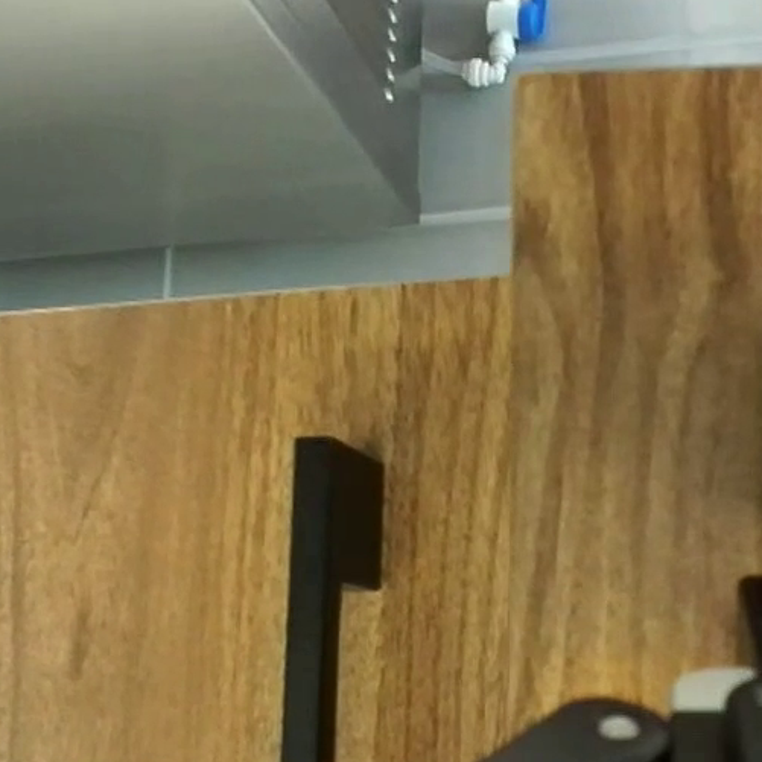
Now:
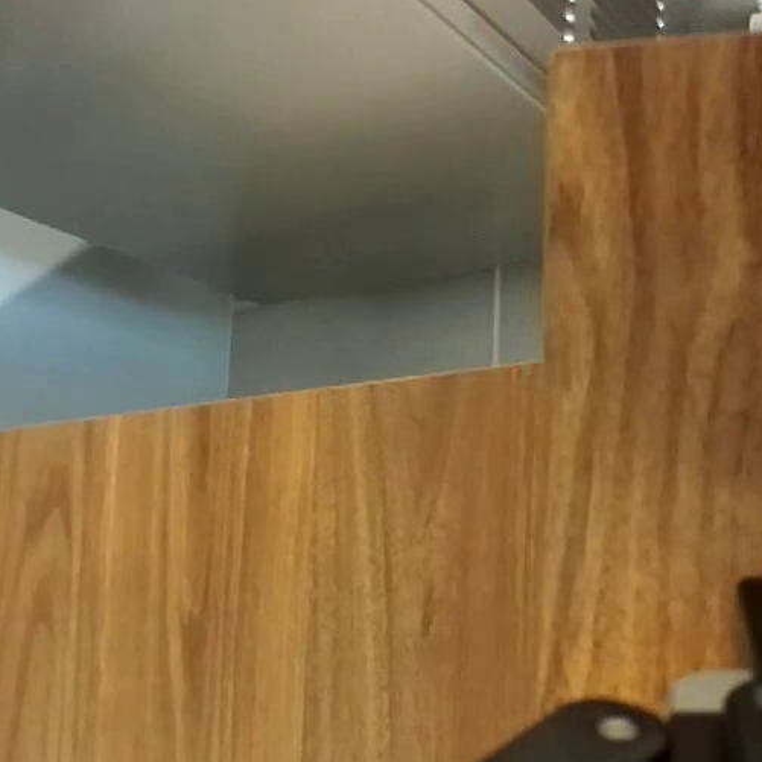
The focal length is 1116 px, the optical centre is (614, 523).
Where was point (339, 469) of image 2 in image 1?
out of view
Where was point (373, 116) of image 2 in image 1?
[20, 0]
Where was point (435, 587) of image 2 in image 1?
[94, 606]
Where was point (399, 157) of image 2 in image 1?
[52, 70]
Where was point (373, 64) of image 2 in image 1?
out of view
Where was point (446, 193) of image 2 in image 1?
[113, 136]
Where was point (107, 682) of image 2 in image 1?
out of view
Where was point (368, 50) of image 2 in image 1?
out of view
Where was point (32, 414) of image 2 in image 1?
out of view
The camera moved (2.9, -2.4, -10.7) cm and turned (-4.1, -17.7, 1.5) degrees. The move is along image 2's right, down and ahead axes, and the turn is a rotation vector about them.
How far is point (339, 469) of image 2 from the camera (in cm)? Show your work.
Match in image 1: out of view, so can't triangulate
Depth ≈ 46.6 cm
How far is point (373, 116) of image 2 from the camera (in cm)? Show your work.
Match in image 1: (20, 0)
Lens distortion: small
Corrected for the turn = (20, 0) rotated by (4.1, 17.7, -1.5) degrees = (386, -28)
Disparity in y = -28 - 116 = -144 px
Pixels from centre = -28 - 523 = -551 px
Depth = (focal length * move down - pixels from centre * move ahead) / disparity = (1116 * (-2.4) - (-551) * (-10.7)) / (-144) = (-2678.4 - 5895.7) / (-144) = -8574.1 / (-144) = 59.5 cm
